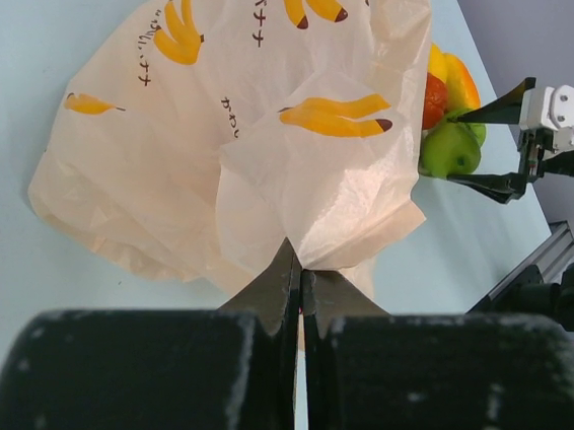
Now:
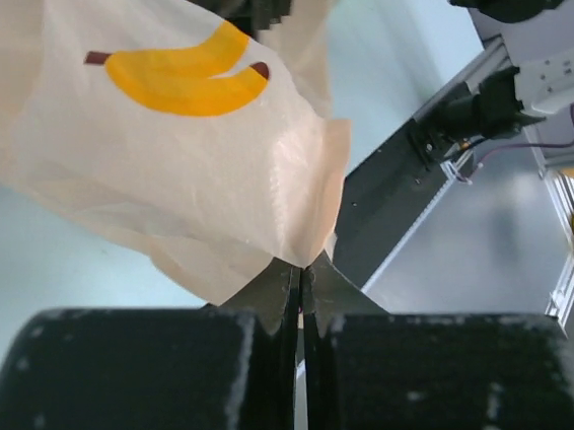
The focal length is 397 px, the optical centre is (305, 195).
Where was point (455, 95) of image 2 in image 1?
[528, 278]
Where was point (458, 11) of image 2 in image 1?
[529, 197]
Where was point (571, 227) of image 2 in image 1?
out of view
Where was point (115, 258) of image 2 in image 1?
hidden
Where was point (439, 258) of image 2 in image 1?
out of view
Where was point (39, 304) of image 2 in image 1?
out of view
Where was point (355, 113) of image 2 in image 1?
[438, 285]
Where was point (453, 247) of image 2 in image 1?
out of view
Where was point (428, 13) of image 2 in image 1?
hidden
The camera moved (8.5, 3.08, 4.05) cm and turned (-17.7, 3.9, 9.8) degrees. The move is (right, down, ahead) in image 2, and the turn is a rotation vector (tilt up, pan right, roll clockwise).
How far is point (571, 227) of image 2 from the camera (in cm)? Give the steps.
In image 1: out of view, so can't triangulate
Depth by eye ≈ 92.3 cm
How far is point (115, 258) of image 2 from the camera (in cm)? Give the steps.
In image 1: hidden, so can't triangulate
Depth by eye ≈ 32.9 cm
